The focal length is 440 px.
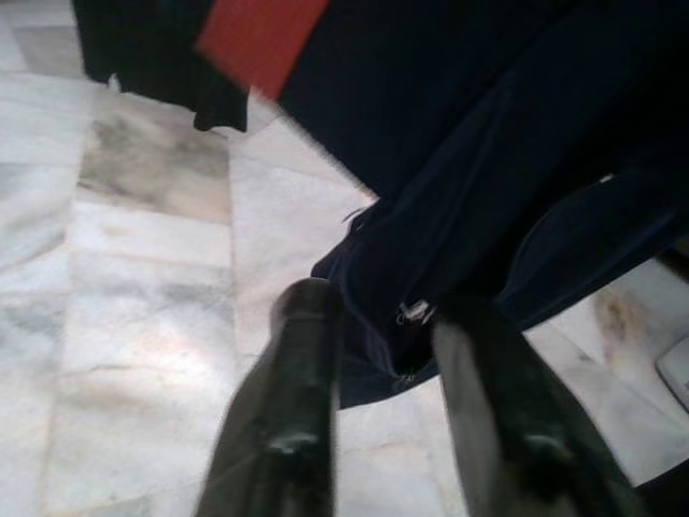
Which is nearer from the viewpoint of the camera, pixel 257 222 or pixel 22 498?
pixel 22 498

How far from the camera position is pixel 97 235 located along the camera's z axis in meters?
0.83

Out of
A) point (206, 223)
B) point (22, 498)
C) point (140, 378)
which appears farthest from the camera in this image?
point (206, 223)

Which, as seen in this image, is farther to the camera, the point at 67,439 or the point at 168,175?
the point at 168,175

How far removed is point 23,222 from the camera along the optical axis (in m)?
0.81

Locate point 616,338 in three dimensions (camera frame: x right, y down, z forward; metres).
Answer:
(0.657, 0.202, 1.084)

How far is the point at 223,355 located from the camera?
767 millimetres

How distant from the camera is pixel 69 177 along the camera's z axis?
889 millimetres

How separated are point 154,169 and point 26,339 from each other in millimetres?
428

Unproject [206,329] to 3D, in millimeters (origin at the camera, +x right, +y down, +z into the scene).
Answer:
(-259, 129, 786)

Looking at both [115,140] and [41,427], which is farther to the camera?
[115,140]

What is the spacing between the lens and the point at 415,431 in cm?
78.4

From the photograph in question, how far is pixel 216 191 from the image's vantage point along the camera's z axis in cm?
97.2

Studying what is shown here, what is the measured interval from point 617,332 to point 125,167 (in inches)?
48.24

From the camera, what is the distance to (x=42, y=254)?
78.3 cm

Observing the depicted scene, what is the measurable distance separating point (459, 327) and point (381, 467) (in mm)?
732

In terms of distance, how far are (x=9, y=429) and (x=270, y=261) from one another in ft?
1.60

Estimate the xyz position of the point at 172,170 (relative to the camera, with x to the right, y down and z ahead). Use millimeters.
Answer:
(-395, -192, 972)

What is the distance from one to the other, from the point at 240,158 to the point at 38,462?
27.83 inches

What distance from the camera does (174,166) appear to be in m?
0.98

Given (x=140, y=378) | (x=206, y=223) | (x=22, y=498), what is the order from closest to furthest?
(x=22, y=498) < (x=140, y=378) < (x=206, y=223)

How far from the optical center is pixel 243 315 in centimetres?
82.1

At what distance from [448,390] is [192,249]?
85.3cm
